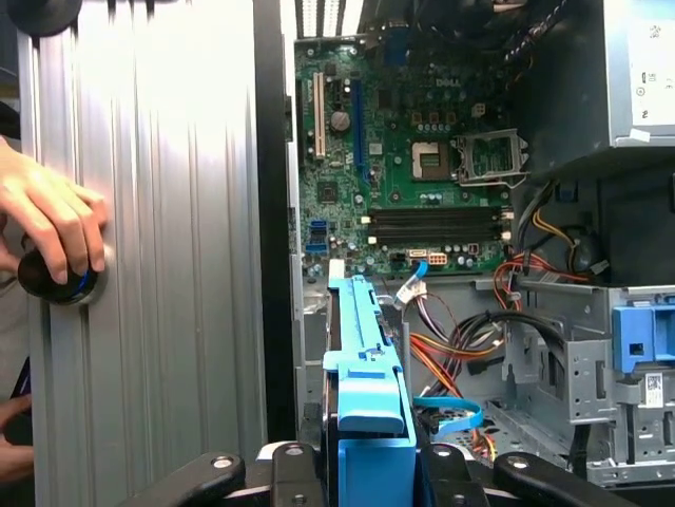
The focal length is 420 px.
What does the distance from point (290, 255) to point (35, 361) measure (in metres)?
0.345

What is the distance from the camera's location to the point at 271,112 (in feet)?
0.905

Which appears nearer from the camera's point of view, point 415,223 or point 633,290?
point 633,290

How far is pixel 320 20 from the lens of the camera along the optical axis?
0.398 metres

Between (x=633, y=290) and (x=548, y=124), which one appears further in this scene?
(x=548, y=124)

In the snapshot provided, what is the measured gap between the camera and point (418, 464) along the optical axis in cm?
11.0

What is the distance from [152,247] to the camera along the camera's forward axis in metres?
0.445

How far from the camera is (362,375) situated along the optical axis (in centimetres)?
12.5

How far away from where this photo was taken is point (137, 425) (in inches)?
17.41

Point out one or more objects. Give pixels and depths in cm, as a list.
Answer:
- dark round knob [38,278]: 38.8 cm

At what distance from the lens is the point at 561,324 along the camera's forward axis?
1.186 ft

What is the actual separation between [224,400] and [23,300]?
0.438 meters

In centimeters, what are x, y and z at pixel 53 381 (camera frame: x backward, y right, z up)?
(-43.5, -30.0, -12.9)

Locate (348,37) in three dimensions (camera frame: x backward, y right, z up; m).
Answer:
(-0.430, 0.011, 0.230)

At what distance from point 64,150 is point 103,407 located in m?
0.276

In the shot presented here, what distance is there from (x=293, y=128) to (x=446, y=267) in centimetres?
23.8

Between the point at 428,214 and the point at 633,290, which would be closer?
the point at 633,290

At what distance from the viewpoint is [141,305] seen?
0.444m
